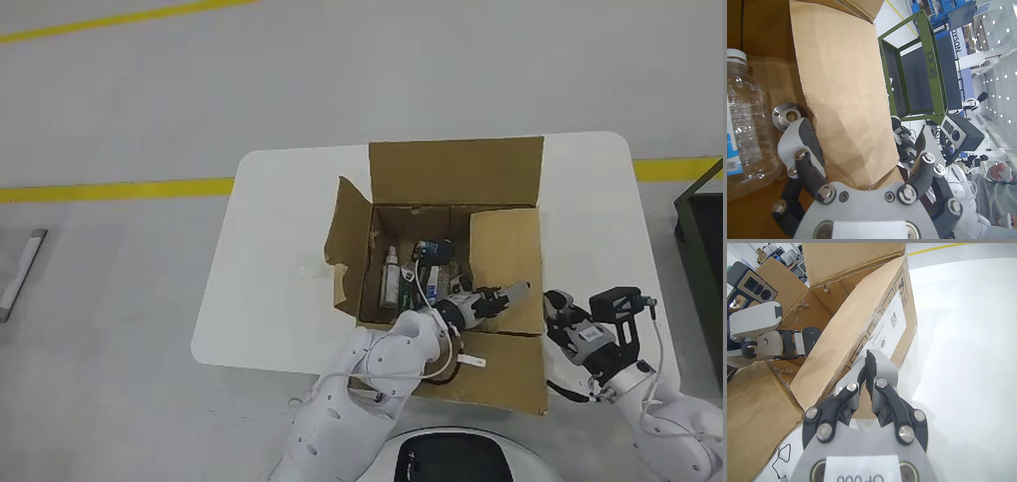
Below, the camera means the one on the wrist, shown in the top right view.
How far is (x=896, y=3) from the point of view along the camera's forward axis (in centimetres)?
249.4

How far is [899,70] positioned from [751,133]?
45.14 inches

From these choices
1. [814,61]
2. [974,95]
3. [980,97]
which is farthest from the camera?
[974,95]

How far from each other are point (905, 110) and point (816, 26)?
43.27 inches

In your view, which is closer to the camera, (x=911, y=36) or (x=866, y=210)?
(x=866, y=210)

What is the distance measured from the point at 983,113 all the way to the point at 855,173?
6.737 metres

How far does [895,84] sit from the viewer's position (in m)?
0.976

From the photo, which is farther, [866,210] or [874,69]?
[874,69]

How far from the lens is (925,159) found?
0.076 m

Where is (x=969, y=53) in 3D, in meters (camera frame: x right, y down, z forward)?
(3.842, -2.534, 3.712)

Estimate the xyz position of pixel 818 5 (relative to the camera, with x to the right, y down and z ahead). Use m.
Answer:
(-0.055, -0.130, 0.111)

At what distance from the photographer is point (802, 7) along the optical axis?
3.96 inches

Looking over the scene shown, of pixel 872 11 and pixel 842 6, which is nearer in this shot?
pixel 842 6

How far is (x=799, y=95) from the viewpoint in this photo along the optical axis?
0.702 feet

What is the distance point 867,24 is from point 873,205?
211 mm

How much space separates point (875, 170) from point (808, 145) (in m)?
0.094

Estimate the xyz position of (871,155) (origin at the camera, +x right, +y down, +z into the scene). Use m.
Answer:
(0.004, 0.046, 0.142)

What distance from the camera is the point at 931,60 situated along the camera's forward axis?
62.3 centimetres

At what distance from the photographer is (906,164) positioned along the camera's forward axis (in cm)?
20.8

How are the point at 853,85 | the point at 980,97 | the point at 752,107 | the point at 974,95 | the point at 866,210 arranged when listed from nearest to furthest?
the point at 866,210 → the point at 853,85 → the point at 752,107 → the point at 980,97 → the point at 974,95

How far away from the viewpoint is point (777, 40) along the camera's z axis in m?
0.153

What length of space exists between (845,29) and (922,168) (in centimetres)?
17.3

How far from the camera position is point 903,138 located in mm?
198
